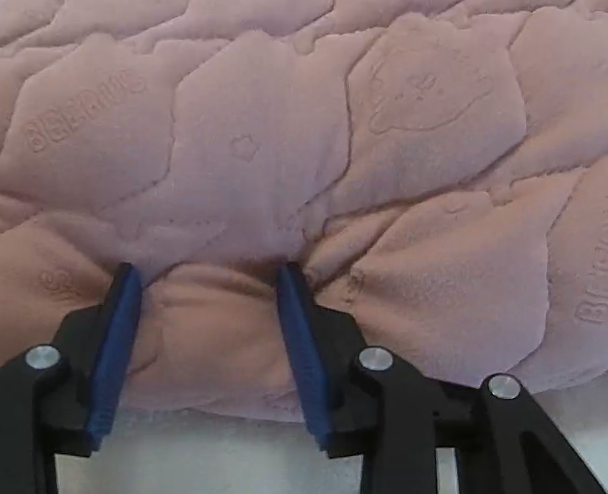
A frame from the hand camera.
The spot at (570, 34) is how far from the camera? 0.102 m
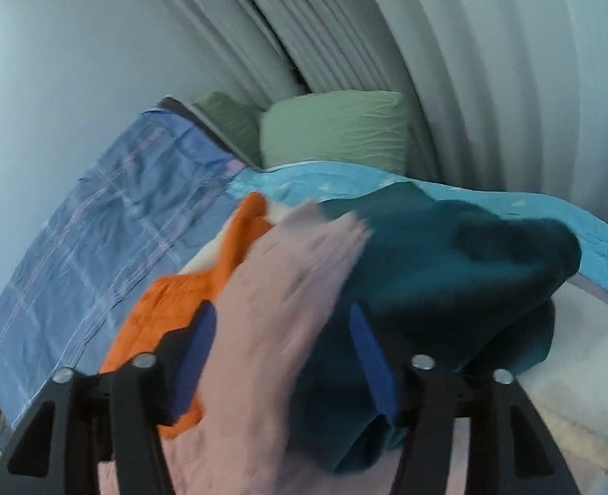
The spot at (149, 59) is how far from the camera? 0.944 m
